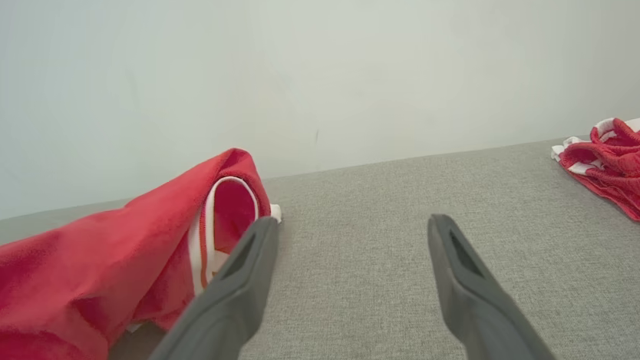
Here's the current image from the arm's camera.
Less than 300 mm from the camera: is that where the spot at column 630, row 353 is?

Yes

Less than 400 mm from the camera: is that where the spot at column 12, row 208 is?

No

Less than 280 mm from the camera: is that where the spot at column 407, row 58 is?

No

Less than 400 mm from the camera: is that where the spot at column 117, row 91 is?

No

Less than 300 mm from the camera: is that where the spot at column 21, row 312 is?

Yes

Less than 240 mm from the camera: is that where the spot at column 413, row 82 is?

No

